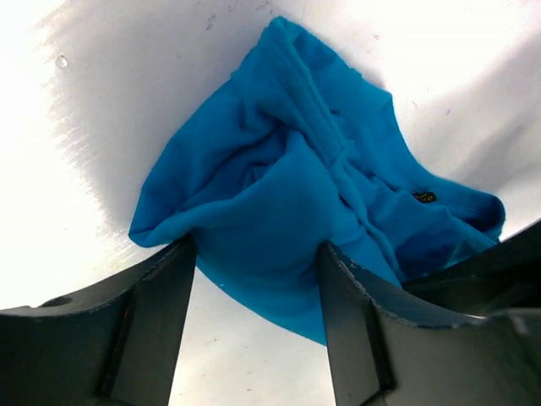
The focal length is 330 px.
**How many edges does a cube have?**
12 edges

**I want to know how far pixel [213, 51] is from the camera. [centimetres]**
The z-distance from the camera to pixel [213, 51] is 12.4 cm.

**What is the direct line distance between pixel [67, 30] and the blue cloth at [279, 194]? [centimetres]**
Pixel [67, 30] and the blue cloth at [279, 194] are 9.1 cm apart.

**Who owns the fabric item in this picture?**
The photo doesn't show who owns it.

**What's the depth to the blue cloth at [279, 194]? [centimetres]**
In camera coordinates, the blue cloth at [279, 194] has a depth of 13.2 cm.

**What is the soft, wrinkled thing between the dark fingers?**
A piece of cloth

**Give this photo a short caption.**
Gripper over a crumpled blue cloth

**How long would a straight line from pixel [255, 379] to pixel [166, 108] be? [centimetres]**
In the real scene, pixel [255, 379] and pixel [166, 108] are separated by 21.9 cm, point to point.

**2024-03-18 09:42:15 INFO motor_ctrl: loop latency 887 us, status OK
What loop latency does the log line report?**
887 us

